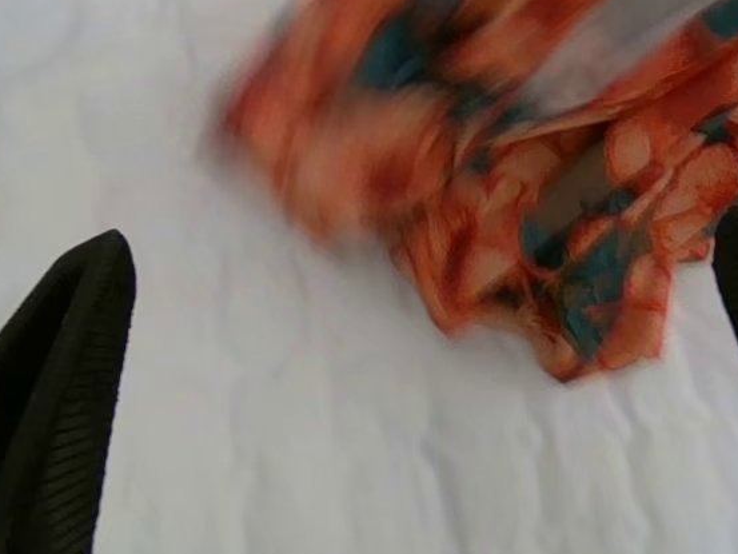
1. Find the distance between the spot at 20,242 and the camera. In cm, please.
Depth: 49.6 centimetres.
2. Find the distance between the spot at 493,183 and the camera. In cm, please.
Depth: 44.5 centimetres.
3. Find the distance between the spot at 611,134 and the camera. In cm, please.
Depth: 40.0 centimetres.
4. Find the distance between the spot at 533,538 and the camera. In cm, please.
Depth: 53.4 centimetres.
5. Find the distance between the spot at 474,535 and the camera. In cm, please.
Depth: 52.6 centimetres.
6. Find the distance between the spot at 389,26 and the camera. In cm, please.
Depth: 44.0 centimetres.
